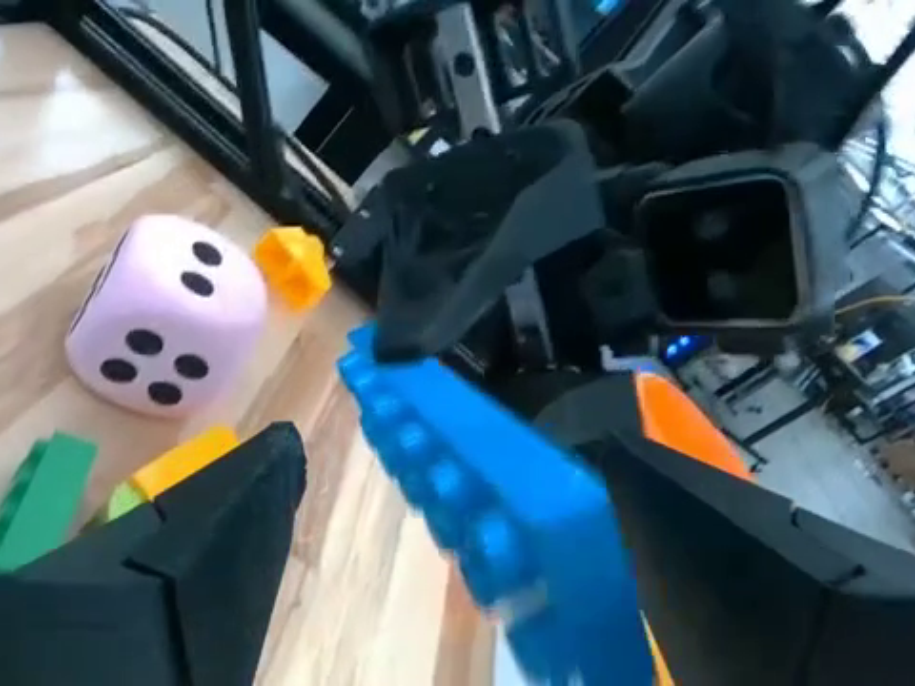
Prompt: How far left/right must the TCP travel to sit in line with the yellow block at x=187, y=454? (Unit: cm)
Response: left 11.0 centimetres

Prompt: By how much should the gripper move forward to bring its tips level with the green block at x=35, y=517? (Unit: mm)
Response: 101 millimetres

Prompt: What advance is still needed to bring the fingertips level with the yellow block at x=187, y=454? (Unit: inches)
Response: 6.5 inches

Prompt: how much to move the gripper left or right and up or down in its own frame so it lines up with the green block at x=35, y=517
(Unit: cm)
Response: left 14.7 centimetres, down 8.8 centimetres

